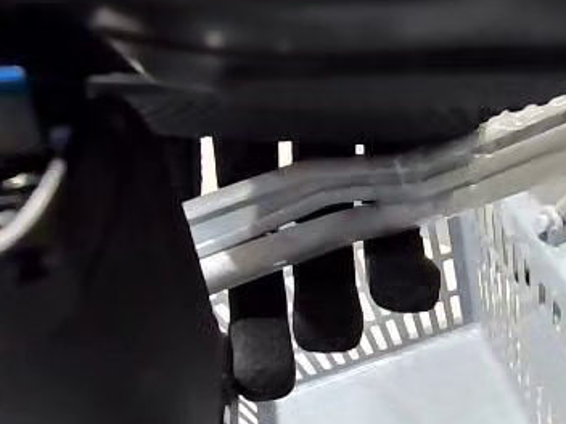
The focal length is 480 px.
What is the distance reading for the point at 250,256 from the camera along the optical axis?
4.14 inches

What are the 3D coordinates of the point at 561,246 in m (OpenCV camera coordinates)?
(0.127, 0.016, 0.210)

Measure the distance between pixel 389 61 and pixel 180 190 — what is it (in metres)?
0.060

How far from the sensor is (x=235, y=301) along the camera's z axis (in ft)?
0.400

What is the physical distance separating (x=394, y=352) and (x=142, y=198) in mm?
389

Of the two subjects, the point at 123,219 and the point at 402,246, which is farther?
the point at 402,246

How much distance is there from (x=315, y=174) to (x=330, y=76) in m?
0.038

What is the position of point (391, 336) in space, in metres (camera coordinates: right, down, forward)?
(0.094, 0.108, 0.412)

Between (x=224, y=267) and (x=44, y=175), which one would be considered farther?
(x=224, y=267)

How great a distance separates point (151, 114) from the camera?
66mm

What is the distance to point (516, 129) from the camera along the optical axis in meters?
0.090

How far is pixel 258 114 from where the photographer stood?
0.222ft

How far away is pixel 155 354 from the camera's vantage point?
65 mm

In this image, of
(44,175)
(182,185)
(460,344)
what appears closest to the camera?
(44,175)

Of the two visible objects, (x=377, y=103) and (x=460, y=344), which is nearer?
(x=377, y=103)

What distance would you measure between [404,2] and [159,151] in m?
0.034

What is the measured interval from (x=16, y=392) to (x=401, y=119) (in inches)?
2.29

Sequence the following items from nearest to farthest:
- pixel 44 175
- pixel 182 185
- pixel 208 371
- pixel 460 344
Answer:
pixel 44 175 → pixel 208 371 → pixel 182 185 → pixel 460 344

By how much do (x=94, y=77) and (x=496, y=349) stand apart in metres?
0.382

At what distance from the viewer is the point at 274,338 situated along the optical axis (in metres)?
0.115

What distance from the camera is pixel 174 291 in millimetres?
66

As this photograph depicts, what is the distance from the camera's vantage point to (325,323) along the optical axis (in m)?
0.116

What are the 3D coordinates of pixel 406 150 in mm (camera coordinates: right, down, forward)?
(24, -12, 92)
